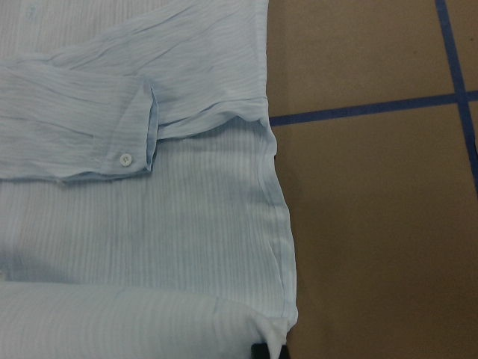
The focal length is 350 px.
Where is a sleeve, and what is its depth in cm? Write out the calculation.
Position in the image: (73, 125)
Edge pixels: (79, 71), (79, 179)
Size in pixels = 179 - 71 = 108 px
True size ≈ 11.8 cm
Depth = focal length · true size / size in pixels = 350 · 11.8 / 108 = 38.2 cm
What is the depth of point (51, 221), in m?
0.344
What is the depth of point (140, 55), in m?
0.368
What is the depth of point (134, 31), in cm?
37.4
